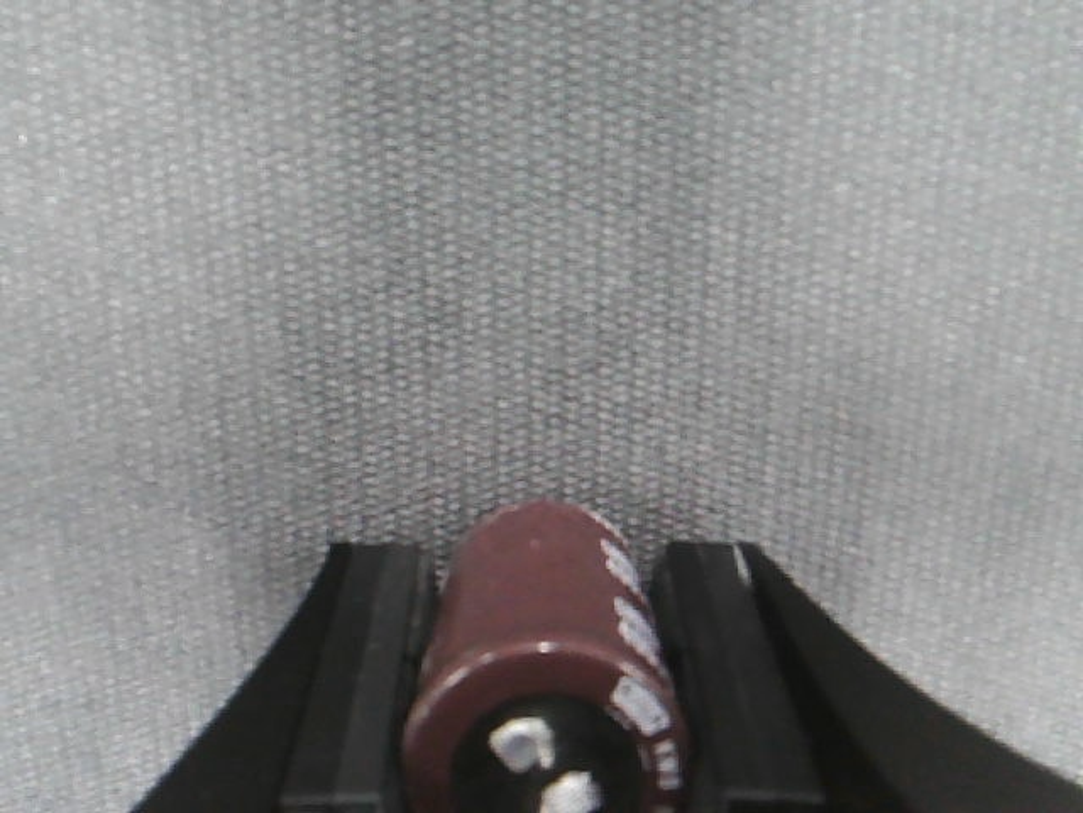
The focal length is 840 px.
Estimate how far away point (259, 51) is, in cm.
11.2
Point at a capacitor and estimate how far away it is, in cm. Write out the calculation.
Pixel: (547, 712)
Edge pixels: (425, 657), (660, 657)
Span in the image = 660 - 425 = 235 px
Real span ≈ 2.5 cm
Distance = focal length × real span / span in the image = 840 × 2.5 / 235 = 8.9 cm
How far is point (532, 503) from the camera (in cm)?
11.8
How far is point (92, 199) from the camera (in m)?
0.12
